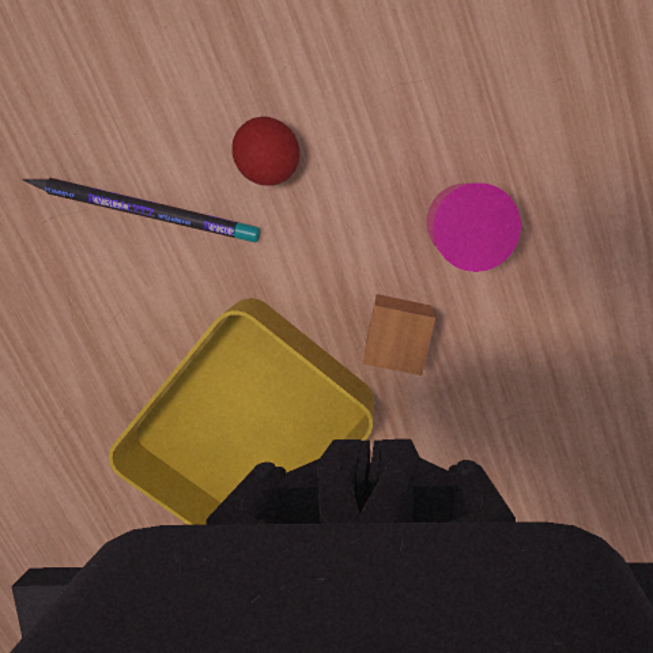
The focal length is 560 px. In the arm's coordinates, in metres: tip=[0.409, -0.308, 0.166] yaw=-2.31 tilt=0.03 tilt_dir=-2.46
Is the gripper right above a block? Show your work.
Block: at (399, 335)
Where the gripper would land: (382, 313)
Gap right in the image ≈ 0.010 m
Gap up in the image ≈ -0.014 m
Image right, in the arm's axes = (cos(yaw), sin(yaw)) = (cos(-2.31), sin(-2.31)) = (-0.674, -0.739)
Image up, in the arm's axes = (-sin(yaw), cos(yaw)) = (0.739, -0.674)
Move = gap right * image right + gap up * image up = 0.010 * (-0.674, -0.739) + (-0.014) * (0.739, -0.674) = (-0.017, 0.002) m
New position = tip + move = (0.409, -0.308) + (-0.017, 0.002) = (0.392, -0.306) m
Distance to move = sqrt((-0.017)^2 + 0.002^2) = 0.017 m
Lined up (within 0.02 m)? 0.017 < 0.02, so yes
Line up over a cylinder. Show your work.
Cylinder: at (474, 226)
Where the gripper would land: (382, 313)
Gap right in the image ≈ 0.053 m
Gap up in the image ≈ 0.053 m
Image right, in the arm's axes = (cos(yaw), sin(yaw)) = (cos(-2.31), sin(-2.31)) = (-0.674, -0.739)
Image up, in the arm's axes = (-sin(yaw), cos(yaw)) = (0.739, -0.674)
Move = gap right * image right + gap up * image up = 0.053 * (-0.674, -0.739) + 0.053 * (0.739, -0.674) = (0.003, -0.075) m
New position = tip + move = (0.409, -0.308) + (0.003, -0.075) = (0.412, -0.383) m
Distance to move = sqrt(0.003^2 + (-0.075)^2) = 0.075 m
Lined up to begin with (within 0.02 m)? 0.075 >= 0.02, so no
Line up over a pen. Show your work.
Pen: at (146, 208)
Where the gripper would land: (382, 313)
Gap right in the image ≈ -0.147 m
Gap up in the image ≈ 0.065 m
Image right, in the arm's axes = (cos(yaw), sin(yaw)) = (cos(-2.31), sin(-2.31)) = (-0.674, -0.739)
Image up, in the arm's axes = (-sin(yaw), cos(yaw)) = (0.739, -0.674)
Move = gap right * image right + gap up * image up = -0.147 * (-0.674, -0.739) + 0.065 * (0.739, -0.674) = (0.147, 0.065) m
New position = tip + move = (0.409, -0.308) + (0.147, 0.065) = (0.556, -0.243) m
Distance to move = sqrt(0.147^2 + 0.065^2) = 0.161 m
Lined up to begin with (within 0.02 m)? 0.161 >= 0.02, so no
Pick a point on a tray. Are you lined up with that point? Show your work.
Tray: at (240, 412)
Where the gripper would land: (382, 313)
Gap right in the image ≈ -0.102 m
Gap up in the image ≈ -0.077 m
Image right, in the arm's axes = (cos(yaw), sin(yaw)) = (cos(-2.31), sin(-2.31)) = (-0.674, -0.739)
Image up, in the arm's axes = (-sin(yaw), cos(yaw)) = (0.739, -0.674)
Move = gap right * image right + gap up * image up = -0.102 * (-0.674, -0.739) + (-0.077) * (0.739, -0.674) = (0.012, 0.127) m
New position = tip + move = (0.409, -0.308) + (0.012, 0.127) = (0.421, -0.181) m
Distance to move = sqrt(0.012^2 + 0.127^2) = 0.128 m
Lined up (within 0.02 m)? 0.128 >= 0.02, so no
